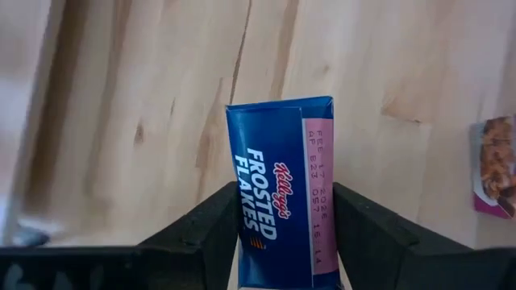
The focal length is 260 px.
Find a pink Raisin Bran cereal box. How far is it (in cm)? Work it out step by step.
Pixel: (493, 168)
Edges: (493, 119), (493, 214)
Apparent size = 214 - 119 = 95 px
Physical size ≈ 7.1 cm
Distance = focal length * physical size / apparent size = 260 * 7.1 / 95 = 19.4 cm
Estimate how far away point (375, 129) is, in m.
0.224
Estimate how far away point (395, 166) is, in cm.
22.1
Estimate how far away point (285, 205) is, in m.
0.090
